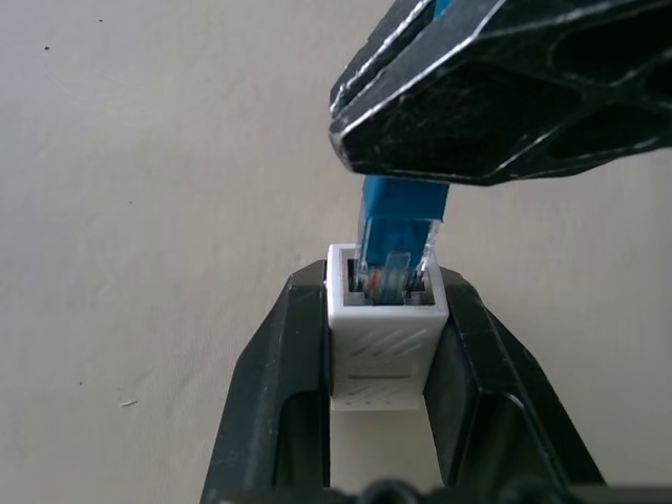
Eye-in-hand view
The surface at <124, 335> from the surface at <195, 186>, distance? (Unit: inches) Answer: 1.7
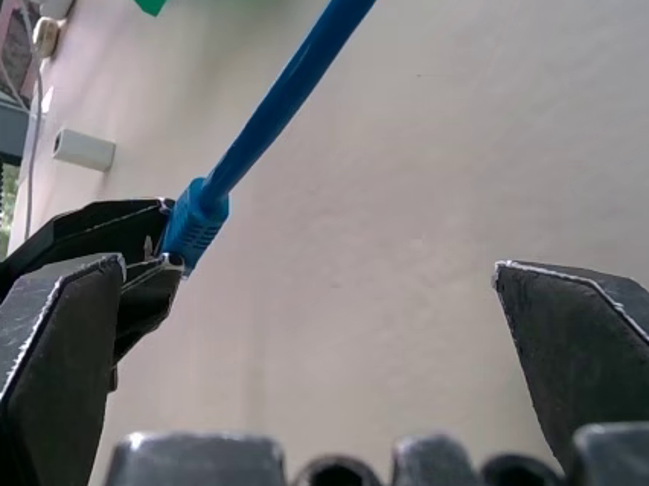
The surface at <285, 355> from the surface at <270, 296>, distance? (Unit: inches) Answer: 0.9
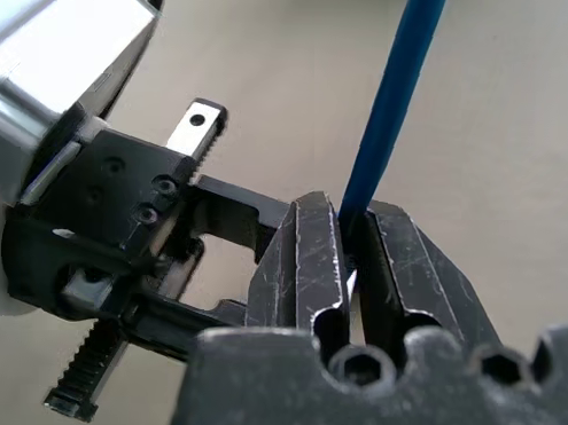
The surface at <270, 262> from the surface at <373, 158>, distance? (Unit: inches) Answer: 1.0
